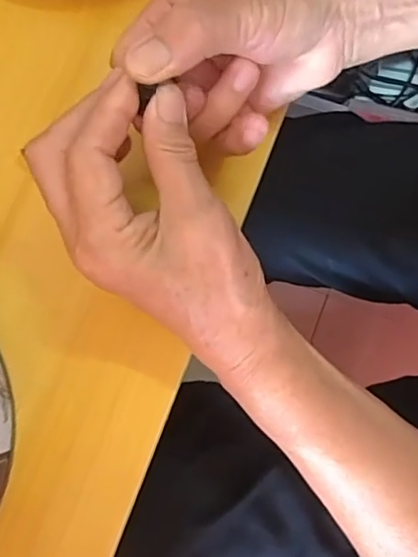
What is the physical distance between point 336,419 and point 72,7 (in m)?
0.281

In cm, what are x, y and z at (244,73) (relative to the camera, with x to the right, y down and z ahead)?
(1.7, -9.6, 25.5)

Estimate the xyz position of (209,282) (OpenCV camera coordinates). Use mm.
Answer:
(1, 1, 234)

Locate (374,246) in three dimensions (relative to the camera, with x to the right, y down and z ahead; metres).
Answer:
(0.113, -0.023, 0.366)

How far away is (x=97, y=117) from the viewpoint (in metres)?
0.227

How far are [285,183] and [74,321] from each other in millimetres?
152

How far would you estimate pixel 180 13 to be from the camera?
0.224 m

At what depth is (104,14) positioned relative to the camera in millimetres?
332

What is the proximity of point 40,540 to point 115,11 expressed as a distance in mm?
298

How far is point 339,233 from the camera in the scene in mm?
356

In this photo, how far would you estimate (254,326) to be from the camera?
0.246m

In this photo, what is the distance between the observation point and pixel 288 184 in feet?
1.133

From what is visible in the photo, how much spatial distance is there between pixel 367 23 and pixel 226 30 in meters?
0.088

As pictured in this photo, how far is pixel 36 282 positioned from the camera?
312 millimetres

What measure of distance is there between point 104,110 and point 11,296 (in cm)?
13.0

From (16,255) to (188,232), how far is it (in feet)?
0.425

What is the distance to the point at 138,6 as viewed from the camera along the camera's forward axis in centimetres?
33.0

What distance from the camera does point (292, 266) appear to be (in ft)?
1.216
